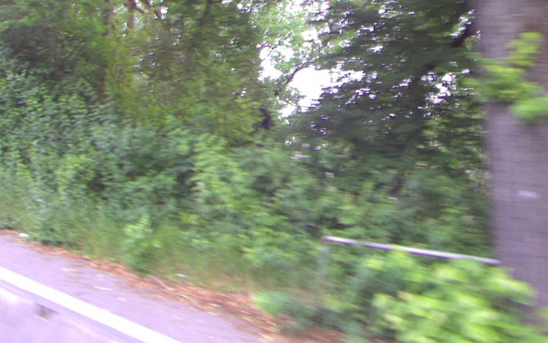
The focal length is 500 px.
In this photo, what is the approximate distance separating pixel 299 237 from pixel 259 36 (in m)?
3.59

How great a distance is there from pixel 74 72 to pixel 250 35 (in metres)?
3.39

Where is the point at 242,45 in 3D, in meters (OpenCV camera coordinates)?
(-0.45, -1.76, 7.31)

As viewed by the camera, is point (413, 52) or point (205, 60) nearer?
point (413, 52)

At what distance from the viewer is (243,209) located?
5.28 metres

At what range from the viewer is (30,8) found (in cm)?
838

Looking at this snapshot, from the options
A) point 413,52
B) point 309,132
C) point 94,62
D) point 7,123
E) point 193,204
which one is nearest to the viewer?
point 413,52

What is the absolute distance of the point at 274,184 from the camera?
18.0ft

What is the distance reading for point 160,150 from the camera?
7.17 meters

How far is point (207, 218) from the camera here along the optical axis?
6.00 metres

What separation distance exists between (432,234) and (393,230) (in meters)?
0.38

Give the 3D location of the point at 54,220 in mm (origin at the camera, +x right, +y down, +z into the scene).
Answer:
(-2613, 570, 6184)

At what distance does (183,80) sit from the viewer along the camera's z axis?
25.0 ft

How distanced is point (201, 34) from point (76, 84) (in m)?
2.45

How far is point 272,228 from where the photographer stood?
5163 mm

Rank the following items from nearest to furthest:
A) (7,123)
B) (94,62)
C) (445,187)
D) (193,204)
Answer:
1. (445,187)
2. (193,204)
3. (7,123)
4. (94,62)

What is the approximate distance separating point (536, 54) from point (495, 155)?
0.69 metres

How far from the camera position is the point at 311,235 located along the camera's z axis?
17.8 feet

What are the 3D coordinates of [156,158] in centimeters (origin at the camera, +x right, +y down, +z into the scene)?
(-156, -17, 678)

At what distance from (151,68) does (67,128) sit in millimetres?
1736

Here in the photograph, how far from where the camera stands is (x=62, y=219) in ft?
19.8

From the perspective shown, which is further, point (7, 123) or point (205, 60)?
point (7, 123)

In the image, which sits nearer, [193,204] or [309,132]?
[193,204]
